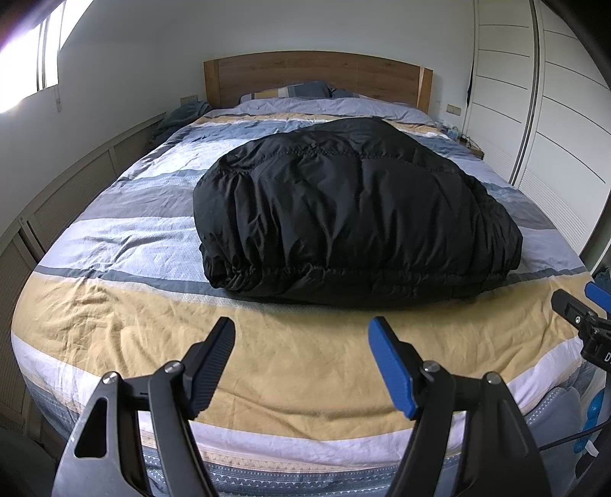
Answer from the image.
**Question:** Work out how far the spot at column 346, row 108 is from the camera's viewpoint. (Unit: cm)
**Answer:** Depth: 128.7 cm.

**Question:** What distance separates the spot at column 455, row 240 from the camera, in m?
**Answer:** Close to 0.244 m.

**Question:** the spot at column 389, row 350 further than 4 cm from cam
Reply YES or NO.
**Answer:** YES

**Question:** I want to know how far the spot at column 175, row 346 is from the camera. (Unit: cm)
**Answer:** I'd estimate 25.5 cm.

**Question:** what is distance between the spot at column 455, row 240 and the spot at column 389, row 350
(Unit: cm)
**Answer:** It's about 22.2 cm.

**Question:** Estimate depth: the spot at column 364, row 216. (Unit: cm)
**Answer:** Estimated at 24.7 cm.

